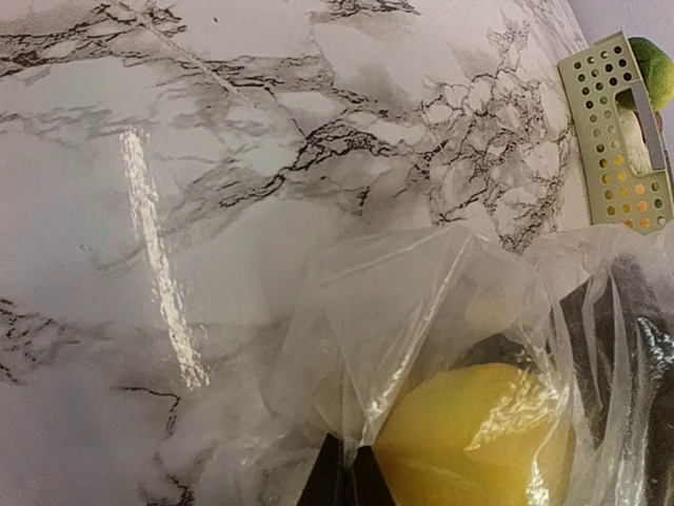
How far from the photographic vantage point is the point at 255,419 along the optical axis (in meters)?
0.089

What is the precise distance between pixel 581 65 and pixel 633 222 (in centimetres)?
16.0

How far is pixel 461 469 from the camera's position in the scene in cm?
7.6

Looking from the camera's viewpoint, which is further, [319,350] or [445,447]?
[319,350]

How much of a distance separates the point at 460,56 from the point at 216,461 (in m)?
0.209

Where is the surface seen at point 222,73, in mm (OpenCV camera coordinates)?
(-36, -55, 90)

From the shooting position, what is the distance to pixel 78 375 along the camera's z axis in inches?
2.53

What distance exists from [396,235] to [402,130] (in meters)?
0.043

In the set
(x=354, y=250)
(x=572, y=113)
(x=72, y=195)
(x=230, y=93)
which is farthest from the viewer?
(x=572, y=113)

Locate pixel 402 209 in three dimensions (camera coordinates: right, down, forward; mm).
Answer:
(21, -18, 127)

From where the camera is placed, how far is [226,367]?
8.6 centimetres

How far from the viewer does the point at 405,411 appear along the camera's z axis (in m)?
0.090

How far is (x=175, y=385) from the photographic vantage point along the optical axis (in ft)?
0.256

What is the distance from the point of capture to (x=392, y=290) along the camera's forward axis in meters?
0.117

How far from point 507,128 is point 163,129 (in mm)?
183

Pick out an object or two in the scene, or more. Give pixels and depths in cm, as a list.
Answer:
- basket (621, 149): 24.0 cm

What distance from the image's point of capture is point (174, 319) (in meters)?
0.080

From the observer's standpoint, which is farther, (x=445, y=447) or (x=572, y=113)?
(x=572, y=113)
